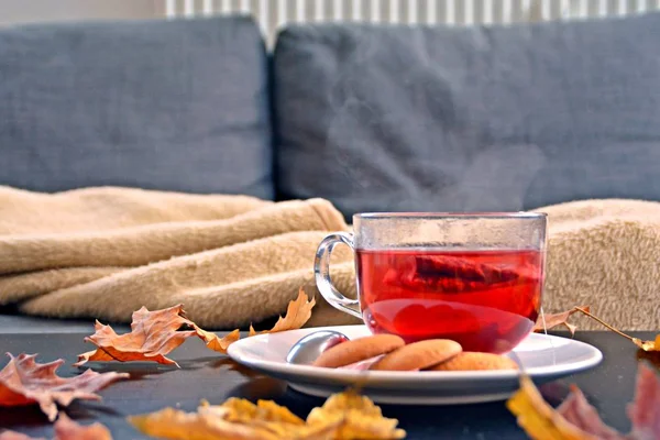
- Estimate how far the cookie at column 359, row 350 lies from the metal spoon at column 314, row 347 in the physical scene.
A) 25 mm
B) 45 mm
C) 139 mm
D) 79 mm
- D)
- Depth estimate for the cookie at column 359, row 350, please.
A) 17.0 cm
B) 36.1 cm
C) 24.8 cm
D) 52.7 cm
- D)
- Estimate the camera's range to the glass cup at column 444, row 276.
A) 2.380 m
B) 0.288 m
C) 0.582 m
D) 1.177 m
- C)
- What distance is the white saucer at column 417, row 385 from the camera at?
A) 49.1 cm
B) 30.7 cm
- A)
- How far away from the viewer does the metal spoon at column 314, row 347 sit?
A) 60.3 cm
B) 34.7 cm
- A)
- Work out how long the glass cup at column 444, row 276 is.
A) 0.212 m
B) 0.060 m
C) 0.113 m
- C)
